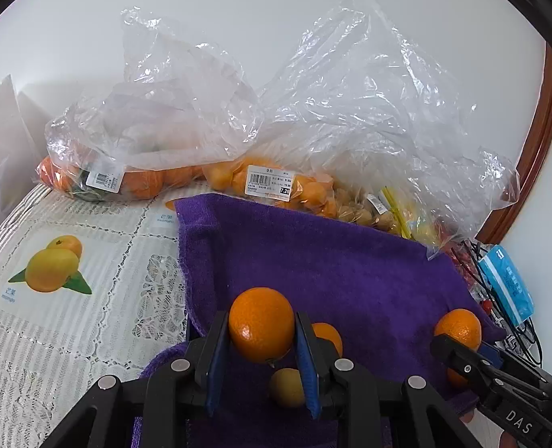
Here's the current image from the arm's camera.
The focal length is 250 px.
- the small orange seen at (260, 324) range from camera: 95 millimetres.
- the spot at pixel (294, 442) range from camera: 101 millimetres.
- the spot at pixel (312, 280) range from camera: 220 millimetres.
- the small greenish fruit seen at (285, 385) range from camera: 115 millimetres.
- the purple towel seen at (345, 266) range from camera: 251 millimetres.
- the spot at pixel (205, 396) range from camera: 60 millimetres.
